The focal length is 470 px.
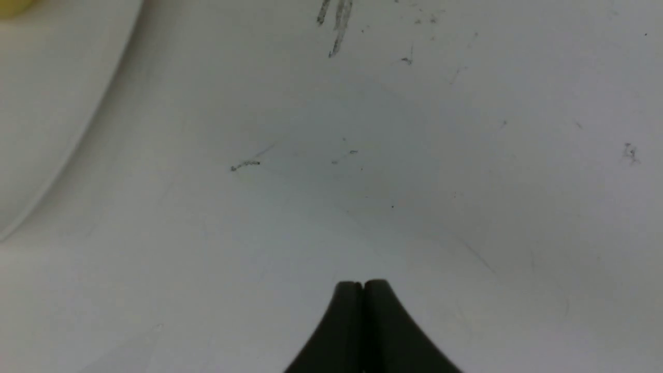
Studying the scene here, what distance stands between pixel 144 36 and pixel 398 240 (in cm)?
18.5

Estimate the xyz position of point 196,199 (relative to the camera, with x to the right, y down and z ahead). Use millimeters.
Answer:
(-78, 2, 253)

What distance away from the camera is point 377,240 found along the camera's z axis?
10.46 inches

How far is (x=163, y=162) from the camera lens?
25.5 cm

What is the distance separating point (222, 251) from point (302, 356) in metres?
0.18

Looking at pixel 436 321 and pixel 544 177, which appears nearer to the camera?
pixel 436 321

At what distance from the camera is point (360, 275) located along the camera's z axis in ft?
0.85

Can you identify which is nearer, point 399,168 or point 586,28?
point 399,168

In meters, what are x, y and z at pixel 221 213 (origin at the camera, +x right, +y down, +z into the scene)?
(-0.065, 0.010, 0.254)

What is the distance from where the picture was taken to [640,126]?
309 millimetres

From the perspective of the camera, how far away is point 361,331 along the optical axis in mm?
94

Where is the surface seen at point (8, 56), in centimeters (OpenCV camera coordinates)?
(-17.5, -7.3, 24.7)

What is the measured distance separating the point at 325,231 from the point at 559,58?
7.58 inches

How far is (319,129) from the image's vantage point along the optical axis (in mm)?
274

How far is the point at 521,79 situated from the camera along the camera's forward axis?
0.989 feet

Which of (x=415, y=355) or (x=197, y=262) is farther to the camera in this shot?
(x=197, y=262)

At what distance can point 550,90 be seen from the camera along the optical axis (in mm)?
303

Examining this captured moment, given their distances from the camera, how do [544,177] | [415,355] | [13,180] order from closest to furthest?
[415,355], [13,180], [544,177]

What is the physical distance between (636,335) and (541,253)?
75 millimetres

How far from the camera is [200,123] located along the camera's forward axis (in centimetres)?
26.3

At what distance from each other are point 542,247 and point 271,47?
7.89 inches

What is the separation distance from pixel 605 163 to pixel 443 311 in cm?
14.3

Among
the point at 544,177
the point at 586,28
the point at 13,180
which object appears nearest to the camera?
the point at 13,180
